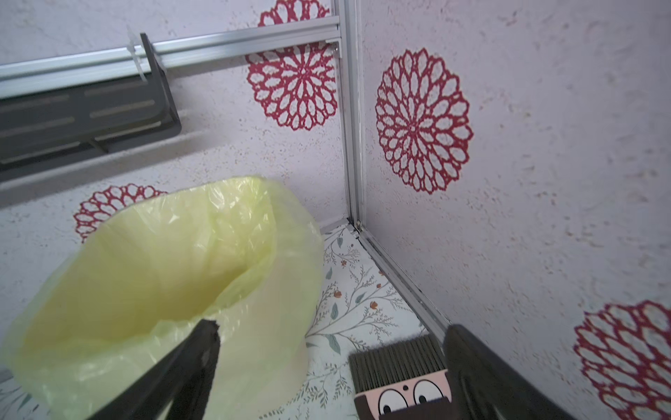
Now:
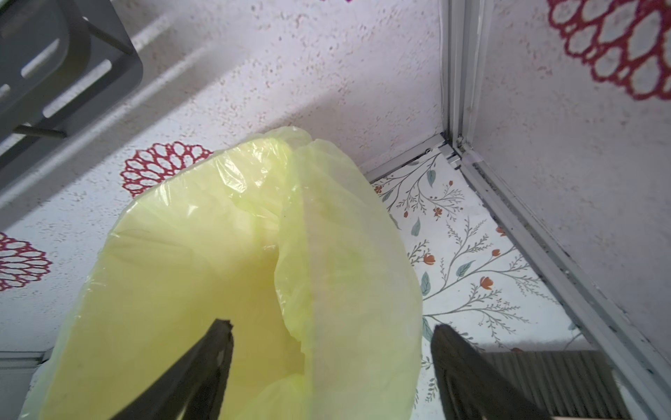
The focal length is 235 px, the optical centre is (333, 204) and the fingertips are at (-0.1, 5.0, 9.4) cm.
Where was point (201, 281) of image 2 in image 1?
[149, 288]
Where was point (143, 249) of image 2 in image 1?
[120, 244]
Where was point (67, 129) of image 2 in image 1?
[109, 149]
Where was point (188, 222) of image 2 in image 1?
[165, 229]
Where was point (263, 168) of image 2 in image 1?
[236, 197]
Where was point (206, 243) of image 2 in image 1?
[166, 256]
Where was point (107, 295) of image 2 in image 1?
[81, 277]
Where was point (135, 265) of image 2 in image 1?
[110, 254]
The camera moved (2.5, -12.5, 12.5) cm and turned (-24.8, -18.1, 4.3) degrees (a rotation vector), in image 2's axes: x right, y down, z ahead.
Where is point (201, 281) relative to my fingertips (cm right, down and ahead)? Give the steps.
Match in image 1: (149, 288)
Lens distortion: small
With the camera's turn undone = (149, 288) rotated by (24.8, 18.1, -4.3) degrees = (256, 186)
Parallax in y = 186 - 281 = -95 px
Pixels from centre = 186 - 204 = -18 px
Depth = (focal length × move down - pixels from centre × move ahead) / parallax = (235 × (-12.5) - (-18) × 12.5) / (-95) = (-2937.5 - (-225)) / (-95) = -2712.5 / (-95) = 28.6 cm
Right of the camera ≈ -16.1 cm
Down from the camera ≈ 8.8 cm
From the fingertips = (right, down, depth) - fingertips = (-16.1, 8.8, 28.6) - (-0.1, 5.0, 9.4) = (-16.0, 3.8, 19.2) cm
Between the fingers? no
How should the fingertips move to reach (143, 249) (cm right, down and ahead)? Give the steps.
Match in image 1: (120, 244)
Lens distortion: small
With the camera's turn undone = (120, 244) rotated by (24.8, 18.1, -4.3) degrees = (226, 153)
Parallax in y = 153 - 249 = -96 px
Pixels from centre = 153 - 204 = -51 px
Depth = (focal length × move down - pixels from centre × move ahead) / parallax = (235 × (-12.5) - (-51) × 12.5) / (-96) = (-2937.5 - (-637.5)) / (-96) = -2300 / (-96) = 24.0 cm
Right of the camera ≈ -19.4 cm
Down from the camera ≈ 4.3 cm
From the fingertips = (right, down, depth) - fingertips = (-19.4, 4.3, 24.0) - (-0.1, 5.0, 9.4) = (-19.3, -0.7, 14.6) cm
Between the fingers? no
